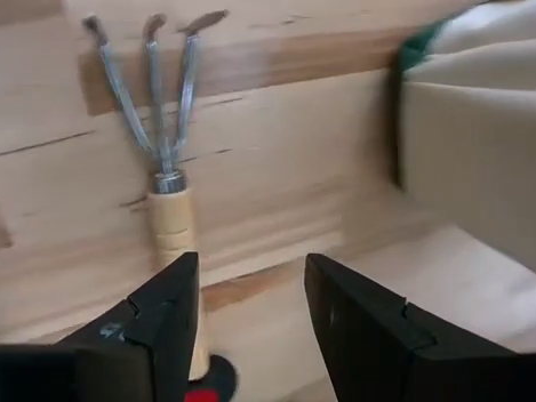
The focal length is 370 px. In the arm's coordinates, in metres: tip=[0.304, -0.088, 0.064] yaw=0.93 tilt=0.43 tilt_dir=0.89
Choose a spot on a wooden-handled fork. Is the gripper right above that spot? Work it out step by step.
Wooden-handled fork: pixel (160, 149)
Going straight down, the gripper lands at: (182, 207)
Error right in the picture ≈ -0.006 m
Error up in the picture ≈ 0.025 m
Picture right, in the arm's axes = (cos(yaw), sin(yaw)) = (cos(0.93), sin(0.93)) = (0.598, 0.802)
Picture up, in the arm's axes = (-sin(yaw), cos(yaw)) = (-0.802, 0.598)
Move = error right × picture right + error up × picture up = -0.006 × (0.598, 0.802) + 0.025 × (-0.802, 0.598) = (-0.024, 0.010) m
Target = tip + move = (0.304, -0.088) + (-0.024, 0.010) = (0.280, -0.078) m
Distance to move = √((-0.024)² + 0.010²) = 0.026 m
Lined up (within 0.02 m)? 0.026 ≥ 0.02, so no
